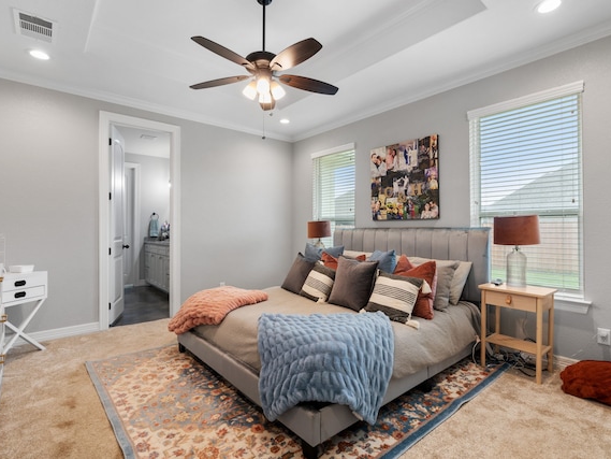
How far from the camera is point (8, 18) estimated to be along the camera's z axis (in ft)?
7.88

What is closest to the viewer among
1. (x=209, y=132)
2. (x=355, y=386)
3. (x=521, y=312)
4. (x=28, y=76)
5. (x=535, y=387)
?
(x=355, y=386)

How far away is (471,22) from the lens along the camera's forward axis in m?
2.32

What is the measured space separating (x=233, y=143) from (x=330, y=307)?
316cm

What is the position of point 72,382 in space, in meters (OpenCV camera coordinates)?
(-1.79, 1.17, 2.45)

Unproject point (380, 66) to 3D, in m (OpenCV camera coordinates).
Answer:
(0.72, -1.55, 2.95)

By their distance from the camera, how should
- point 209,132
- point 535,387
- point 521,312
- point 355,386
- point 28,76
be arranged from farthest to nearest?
point 209,132 > point 28,76 > point 521,312 > point 535,387 > point 355,386

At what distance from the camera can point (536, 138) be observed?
107 inches

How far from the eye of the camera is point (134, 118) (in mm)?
3881

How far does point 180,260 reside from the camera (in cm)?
424

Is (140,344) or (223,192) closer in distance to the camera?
(140,344)

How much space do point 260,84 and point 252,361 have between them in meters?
1.92

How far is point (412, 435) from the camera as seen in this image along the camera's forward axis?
1.74 meters

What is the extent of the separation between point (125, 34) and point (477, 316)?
4.04 metres

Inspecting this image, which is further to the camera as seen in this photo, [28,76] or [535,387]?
[28,76]

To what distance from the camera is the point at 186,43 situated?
2.97m

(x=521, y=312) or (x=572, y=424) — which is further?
(x=521, y=312)

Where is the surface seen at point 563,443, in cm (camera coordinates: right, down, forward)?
(140, 116, 166)

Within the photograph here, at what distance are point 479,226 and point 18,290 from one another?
4.33m

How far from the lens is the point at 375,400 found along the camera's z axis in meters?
1.73

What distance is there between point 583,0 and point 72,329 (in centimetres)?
540

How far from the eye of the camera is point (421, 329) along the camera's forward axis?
2190 mm

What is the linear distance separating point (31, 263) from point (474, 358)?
4.44m
